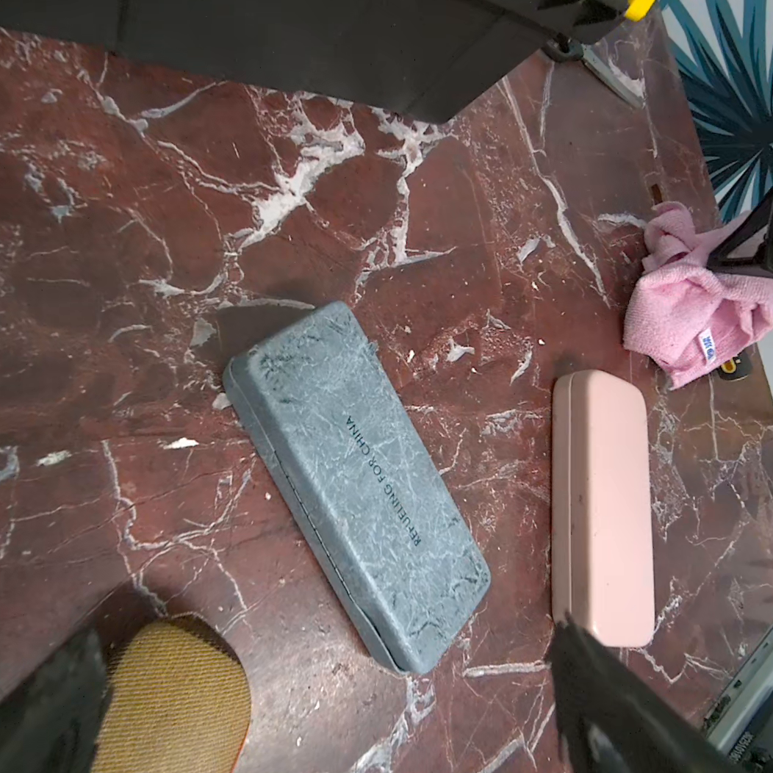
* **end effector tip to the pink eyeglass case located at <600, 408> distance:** 12.0 inches
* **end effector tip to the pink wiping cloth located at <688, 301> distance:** 16.6 inches
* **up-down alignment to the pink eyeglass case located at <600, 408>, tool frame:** down: 3.4 inches
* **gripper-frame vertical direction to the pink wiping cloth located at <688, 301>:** down
